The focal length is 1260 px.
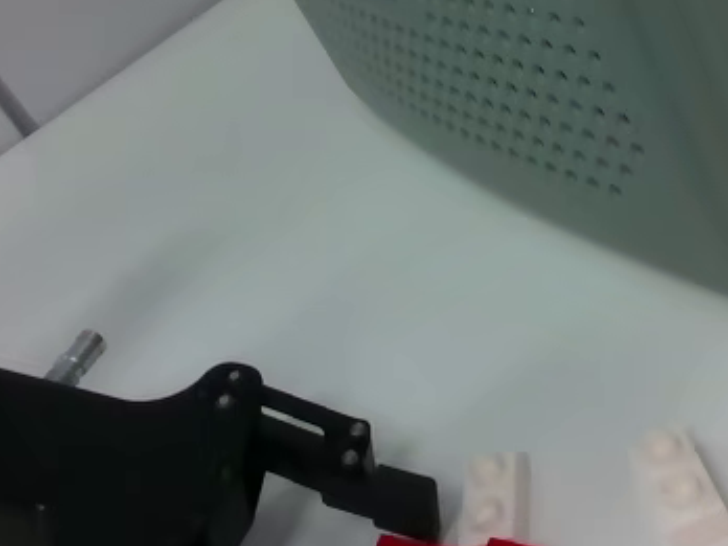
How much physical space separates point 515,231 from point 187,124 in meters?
0.284

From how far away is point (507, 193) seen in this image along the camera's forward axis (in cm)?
44.4

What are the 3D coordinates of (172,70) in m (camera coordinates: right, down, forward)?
(-0.115, -0.122, 0.762)

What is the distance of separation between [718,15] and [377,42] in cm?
19.7

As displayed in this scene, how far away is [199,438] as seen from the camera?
33.3 centimetres

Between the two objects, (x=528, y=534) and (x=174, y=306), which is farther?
(x=174, y=306)

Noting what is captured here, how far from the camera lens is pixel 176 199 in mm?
610

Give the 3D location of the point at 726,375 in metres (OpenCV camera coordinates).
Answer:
(0.098, 0.028, 0.343)

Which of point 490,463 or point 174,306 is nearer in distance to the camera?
point 490,463

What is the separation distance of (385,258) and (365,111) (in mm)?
125

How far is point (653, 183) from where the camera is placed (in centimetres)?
34.0

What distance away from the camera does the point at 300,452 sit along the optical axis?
350mm

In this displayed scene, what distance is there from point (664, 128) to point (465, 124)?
12.2 centimetres

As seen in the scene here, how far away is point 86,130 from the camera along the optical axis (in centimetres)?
74.9

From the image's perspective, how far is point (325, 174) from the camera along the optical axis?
55.2 cm

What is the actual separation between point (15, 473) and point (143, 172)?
0.340m

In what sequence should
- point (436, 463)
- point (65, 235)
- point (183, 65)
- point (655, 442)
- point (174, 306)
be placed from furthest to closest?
point (183, 65)
point (65, 235)
point (174, 306)
point (436, 463)
point (655, 442)

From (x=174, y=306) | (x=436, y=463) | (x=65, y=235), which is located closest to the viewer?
(x=436, y=463)

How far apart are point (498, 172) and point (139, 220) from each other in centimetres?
23.5

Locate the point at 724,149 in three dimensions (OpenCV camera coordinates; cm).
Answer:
(8.9, -3.0, 30.8)

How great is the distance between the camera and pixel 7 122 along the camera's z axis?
80.5cm

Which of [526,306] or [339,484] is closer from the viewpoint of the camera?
[339,484]

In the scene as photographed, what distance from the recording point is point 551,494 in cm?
34.4
